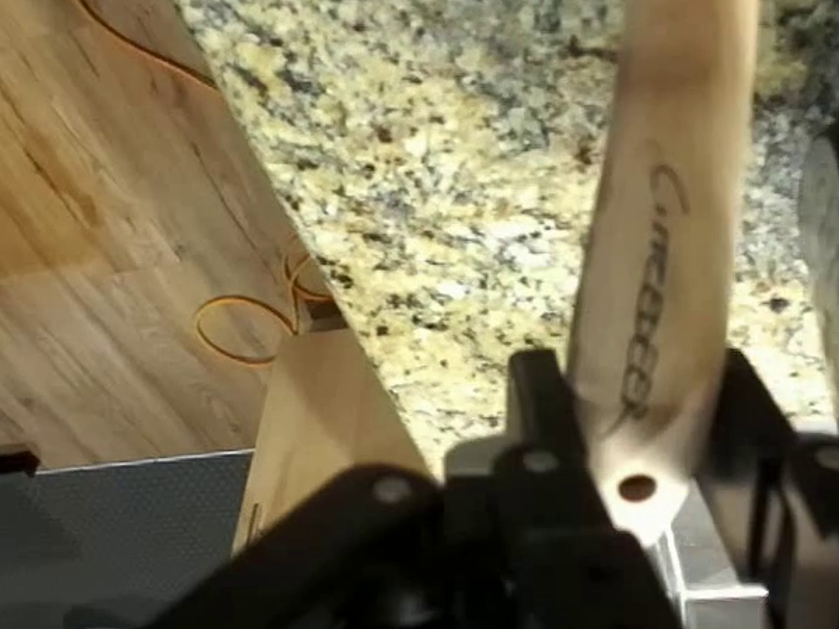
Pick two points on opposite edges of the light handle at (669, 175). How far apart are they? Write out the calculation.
True span: about 2.0 cm
Endpoints: (603, 166), (743, 186)
Apparent span = sqrt((743 - 603)^2 + (186 - 166)^2) = 141 px
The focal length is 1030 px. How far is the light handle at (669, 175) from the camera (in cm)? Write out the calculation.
Depth = focal length * true span / apparent span = 1030 * 2.0 / 141 = 14.6 cm
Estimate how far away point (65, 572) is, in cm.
282.7
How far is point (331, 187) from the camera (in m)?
0.402
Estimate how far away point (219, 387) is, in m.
2.074
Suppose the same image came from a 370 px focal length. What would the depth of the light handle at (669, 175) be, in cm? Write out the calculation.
Depth = focal length * true span / apparent span = 370 * 2.0 / 141 = 5.2 cm
